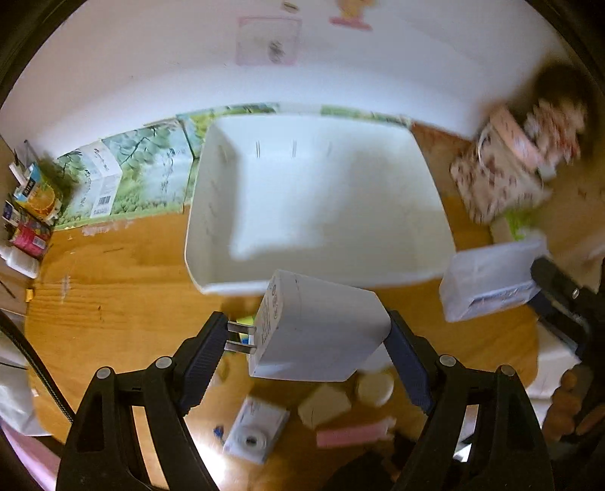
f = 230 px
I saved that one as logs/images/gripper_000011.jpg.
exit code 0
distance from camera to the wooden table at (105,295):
25.3 centimeters
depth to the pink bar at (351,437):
21.4 centimeters
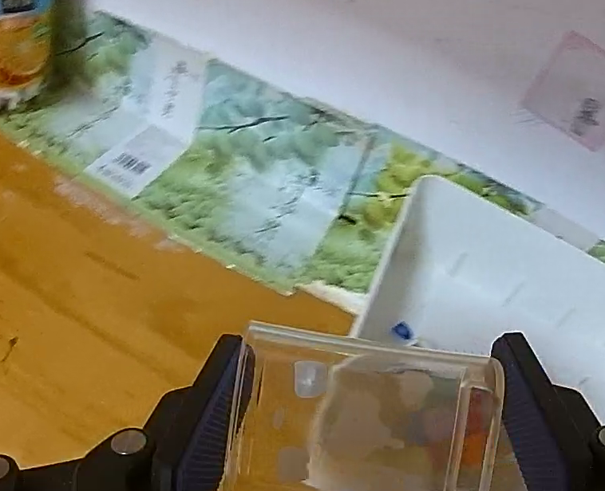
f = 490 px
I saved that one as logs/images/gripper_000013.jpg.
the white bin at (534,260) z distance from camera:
38.2 centimeters
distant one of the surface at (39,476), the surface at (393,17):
The surface at (393,17)
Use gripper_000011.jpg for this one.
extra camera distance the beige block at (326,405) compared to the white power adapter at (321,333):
12.9 centimeters
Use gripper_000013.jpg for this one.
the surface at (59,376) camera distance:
28.0 centimeters
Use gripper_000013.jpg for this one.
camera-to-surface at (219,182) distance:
43.9 centimeters
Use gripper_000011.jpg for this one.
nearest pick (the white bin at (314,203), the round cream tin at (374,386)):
The round cream tin
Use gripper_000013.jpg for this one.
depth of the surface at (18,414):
25.4 centimeters
